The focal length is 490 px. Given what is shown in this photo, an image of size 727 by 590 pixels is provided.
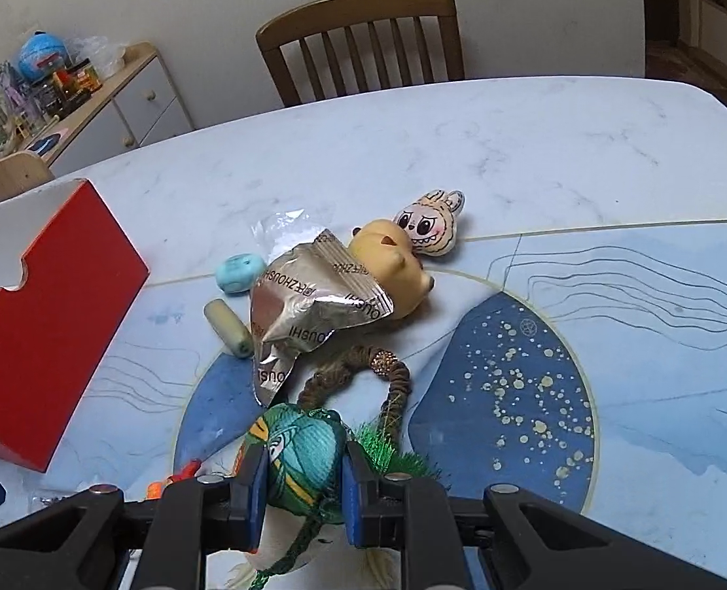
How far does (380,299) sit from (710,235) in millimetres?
267

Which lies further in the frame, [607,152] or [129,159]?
[129,159]

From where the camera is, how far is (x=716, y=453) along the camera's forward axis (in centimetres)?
20.1

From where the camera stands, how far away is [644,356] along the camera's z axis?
0.831 feet

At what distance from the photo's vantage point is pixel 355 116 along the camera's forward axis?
0.53 metres

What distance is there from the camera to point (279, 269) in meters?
0.30

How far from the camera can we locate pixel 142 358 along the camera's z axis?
33.5 centimetres

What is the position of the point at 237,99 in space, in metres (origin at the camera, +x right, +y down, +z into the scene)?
(-0.323, -0.535, 1.216)

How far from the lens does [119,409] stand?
305 mm

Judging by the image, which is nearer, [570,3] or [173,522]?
[173,522]

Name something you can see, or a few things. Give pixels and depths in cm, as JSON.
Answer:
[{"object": "silver foil packet", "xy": [308, 308], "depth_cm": 27.4}, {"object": "wooden chair", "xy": [362, 8], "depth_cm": 95.1}, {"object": "green-and-white embroidered sachet", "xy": [305, 452], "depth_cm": 12.9}]

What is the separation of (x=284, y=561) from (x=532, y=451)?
0.15 m

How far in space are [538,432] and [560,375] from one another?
1.52 inches

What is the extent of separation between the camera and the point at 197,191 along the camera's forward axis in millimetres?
492

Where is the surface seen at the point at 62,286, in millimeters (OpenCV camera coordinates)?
(-219, -10, 310)

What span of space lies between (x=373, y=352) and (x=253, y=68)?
111.0 cm

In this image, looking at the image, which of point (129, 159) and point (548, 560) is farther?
point (129, 159)

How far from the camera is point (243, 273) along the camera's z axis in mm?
348
